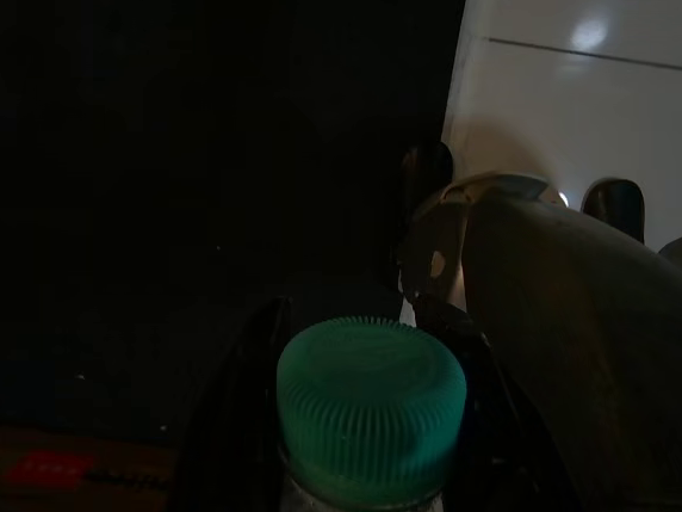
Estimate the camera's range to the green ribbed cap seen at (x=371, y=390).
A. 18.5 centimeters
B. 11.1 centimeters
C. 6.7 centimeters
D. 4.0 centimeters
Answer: C.
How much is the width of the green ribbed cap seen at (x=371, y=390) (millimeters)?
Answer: 26 millimeters
